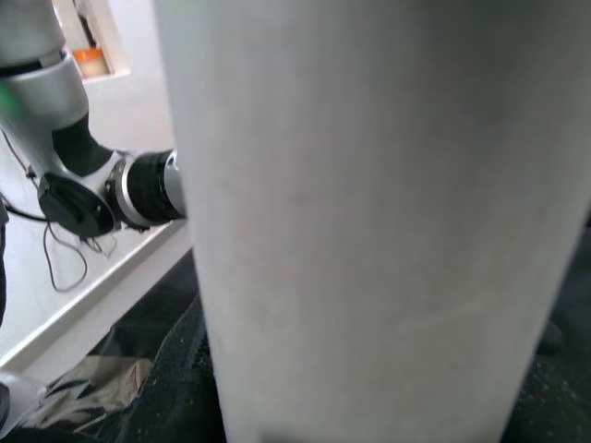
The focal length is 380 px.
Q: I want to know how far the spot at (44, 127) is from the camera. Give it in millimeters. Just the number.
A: 280
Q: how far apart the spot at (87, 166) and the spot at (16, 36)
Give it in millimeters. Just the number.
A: 101
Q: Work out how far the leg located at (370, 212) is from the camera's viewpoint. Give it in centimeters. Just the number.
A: 4.8
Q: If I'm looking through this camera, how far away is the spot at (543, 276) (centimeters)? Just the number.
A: 5.6
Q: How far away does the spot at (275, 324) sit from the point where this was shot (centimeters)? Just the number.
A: 5.8
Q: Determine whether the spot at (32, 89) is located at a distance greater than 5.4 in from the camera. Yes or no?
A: yes
